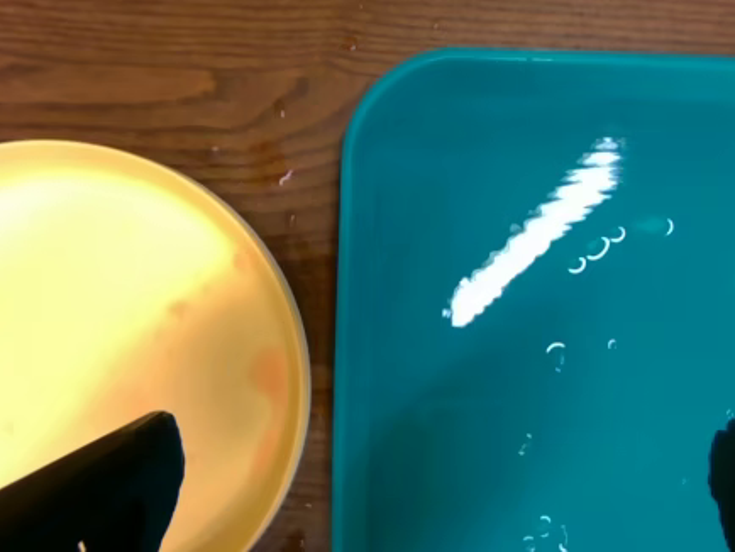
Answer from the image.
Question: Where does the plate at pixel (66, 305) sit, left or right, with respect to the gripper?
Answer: Left

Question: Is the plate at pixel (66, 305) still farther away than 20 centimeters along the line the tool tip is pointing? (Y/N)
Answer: N

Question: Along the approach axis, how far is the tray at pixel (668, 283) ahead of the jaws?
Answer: 5.5 inches

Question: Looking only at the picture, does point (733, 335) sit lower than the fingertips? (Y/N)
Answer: N

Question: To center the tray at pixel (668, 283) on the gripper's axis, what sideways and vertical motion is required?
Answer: Right by 3.8 inches / down by 1.9 inches

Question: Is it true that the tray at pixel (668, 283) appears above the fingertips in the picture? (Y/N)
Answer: Y

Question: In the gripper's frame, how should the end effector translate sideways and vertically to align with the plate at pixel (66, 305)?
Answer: Left by 6.1 inches / down by 1.8 inches

